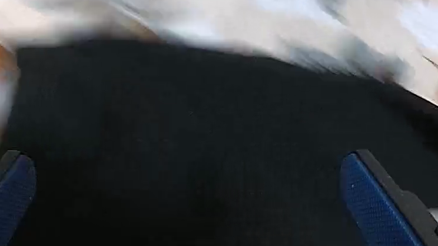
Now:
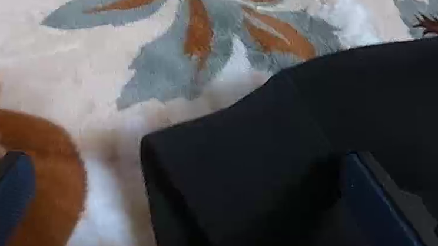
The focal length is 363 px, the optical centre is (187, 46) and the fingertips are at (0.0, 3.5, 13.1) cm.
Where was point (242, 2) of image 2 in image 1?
[136, 18]
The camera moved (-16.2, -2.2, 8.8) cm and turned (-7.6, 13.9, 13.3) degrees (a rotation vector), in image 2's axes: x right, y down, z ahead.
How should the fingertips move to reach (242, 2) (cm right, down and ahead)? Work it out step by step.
Same point in image 1: (136, 18)
Lens distortion: small
Corrected for the turn = (136, 18) rotated by (7.6, -13.9, -13.3) degrees = (28, -10)
Disparity in x = 28 - 242 = -214 px
Pixels from centre = 28 - 187 = -159 px
Depth = (focal length * move right - pixels from centre * move ahead) / disparity = (363 * (-16.2) - (-159) * 8.8) / (-214) = (-5880.6 - (-1399.2)) / (-214) = -4481.4 / (-214) = 20.9 cm
Right of the camera = (x - centre x) * depth / focal length = (242 - 187) * 20.9 / 363 = 3.2 cm
Down from the camera = (y - centre y) * depth / focal length = (2 - 46) * 20.9 / 363 = -2.5 cm
Offset = (right, down, depth) - fingertips = (3.2, -2.5, 20.9) - (0.0, 3.5, 13.1) = (3.2, -6.0, 7.8) cm
Between the fingers? no
